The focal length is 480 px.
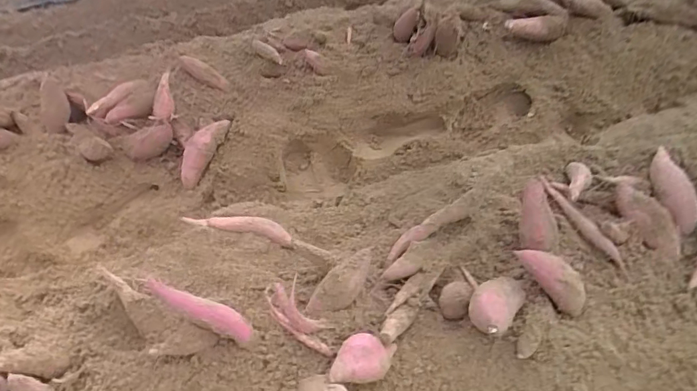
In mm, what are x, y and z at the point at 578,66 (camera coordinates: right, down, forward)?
(703, -394, 1476)

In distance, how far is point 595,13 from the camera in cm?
152.7

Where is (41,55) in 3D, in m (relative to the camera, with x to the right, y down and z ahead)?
(-1.338, -0.613, 2.109)

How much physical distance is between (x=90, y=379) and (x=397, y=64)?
1166 millimetres

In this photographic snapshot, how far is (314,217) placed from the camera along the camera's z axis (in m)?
1.192

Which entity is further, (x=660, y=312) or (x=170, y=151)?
(x=170, y=151)

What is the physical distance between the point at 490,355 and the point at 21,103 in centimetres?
162.4

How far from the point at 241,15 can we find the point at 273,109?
0.898m

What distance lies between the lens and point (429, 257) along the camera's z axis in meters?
1.007

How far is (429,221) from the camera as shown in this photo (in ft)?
3.433

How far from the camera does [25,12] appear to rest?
232.7cm

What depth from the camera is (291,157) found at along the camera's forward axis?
1.482 meters

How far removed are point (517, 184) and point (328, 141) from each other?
1.915 ft

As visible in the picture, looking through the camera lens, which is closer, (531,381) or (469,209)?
(531,381)

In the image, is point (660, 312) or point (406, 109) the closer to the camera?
point (660, 312)

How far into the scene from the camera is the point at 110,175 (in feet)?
4.828

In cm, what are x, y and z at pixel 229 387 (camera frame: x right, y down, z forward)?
(-20.9, 33.8, 85.1)

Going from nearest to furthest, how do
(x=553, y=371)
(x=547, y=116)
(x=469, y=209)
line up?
1. (x=553, y=371)
2. (x=469, y=209)
3. (x=547, y=116)

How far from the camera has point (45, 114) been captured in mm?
1545

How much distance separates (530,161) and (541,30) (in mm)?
549

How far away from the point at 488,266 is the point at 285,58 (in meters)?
1.013

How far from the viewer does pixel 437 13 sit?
4.758ft

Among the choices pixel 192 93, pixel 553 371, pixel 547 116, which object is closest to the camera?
pixel 553 371
